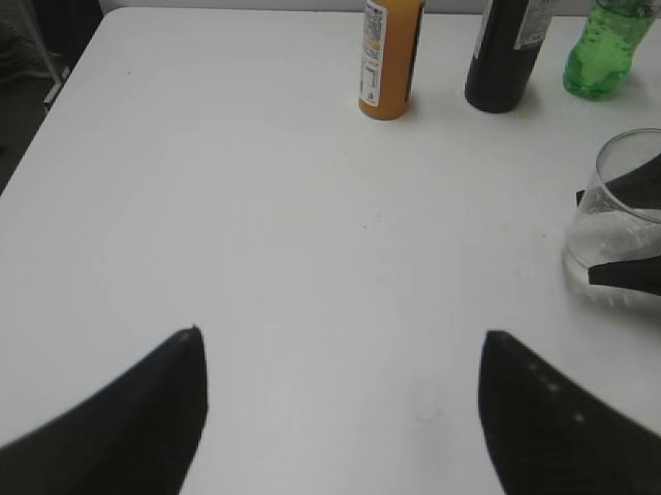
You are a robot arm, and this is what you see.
- Please tell me whether point [157, 282] or point [120, 104] is farther from the camera.
- Point [120, 104].
- Judging by depth only, is point [382, 411] nearer to the viewer than point [68, 145]? Yes or no?
- Yes.
- What is the depth value of the cup at [626, 222], in cm?
- 31.2 cm.
- What depth would a depth sensor at the camera report for point [33, 80], in cm?
- 181.8 cm.
- Between point [306, 166] and point [560, 88], how much farther out is the latter, in cm?
- 8.5 cm.
